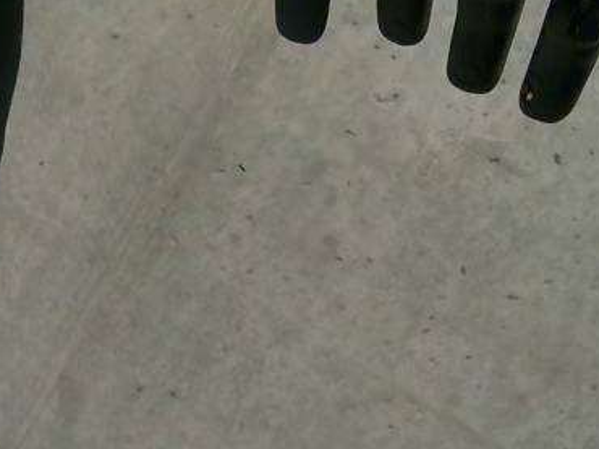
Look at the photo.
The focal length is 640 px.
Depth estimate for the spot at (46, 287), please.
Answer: About 28.6 in
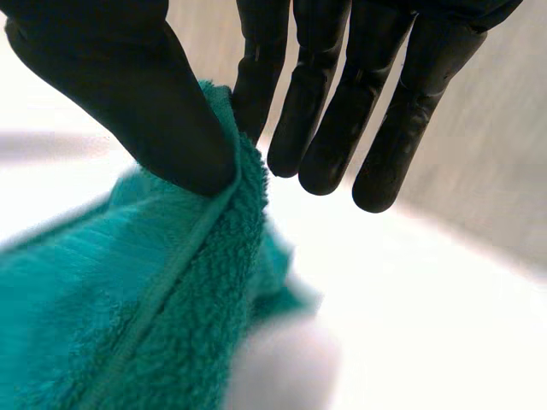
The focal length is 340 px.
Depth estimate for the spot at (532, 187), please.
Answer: About 21.7 in
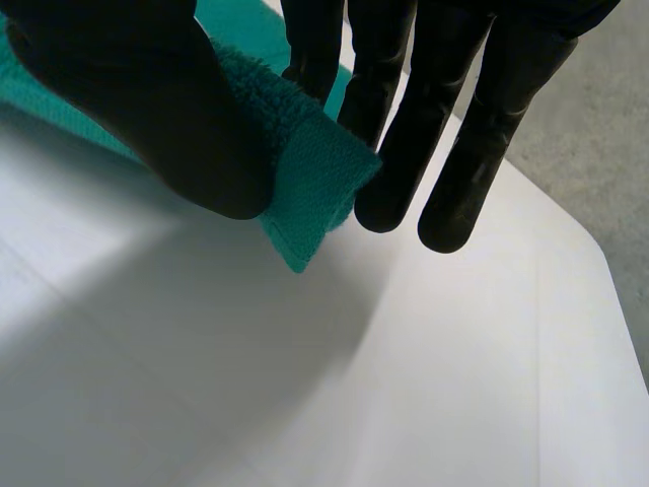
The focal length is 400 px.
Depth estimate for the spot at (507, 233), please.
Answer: About 14.7 in
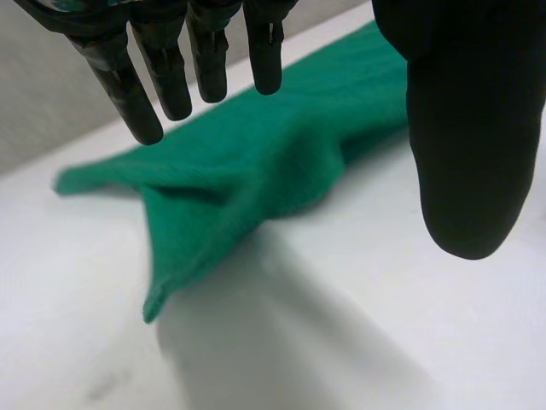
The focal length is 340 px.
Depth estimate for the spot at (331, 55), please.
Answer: About 21.8 in
